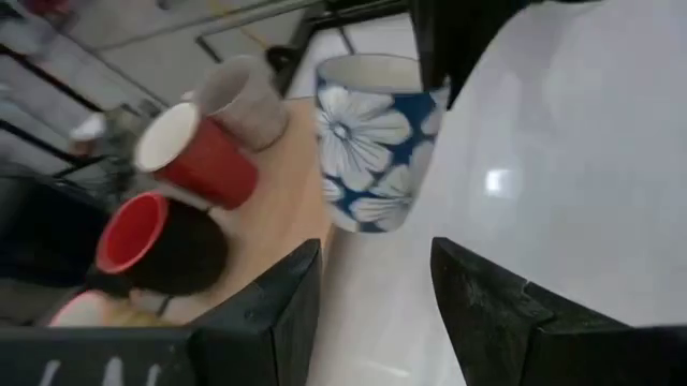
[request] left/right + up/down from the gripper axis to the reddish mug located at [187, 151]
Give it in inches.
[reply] 7 in to the left, 1 in down
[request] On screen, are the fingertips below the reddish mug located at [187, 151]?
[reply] yes
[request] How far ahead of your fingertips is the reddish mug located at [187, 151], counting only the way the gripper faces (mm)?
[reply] 260 mm
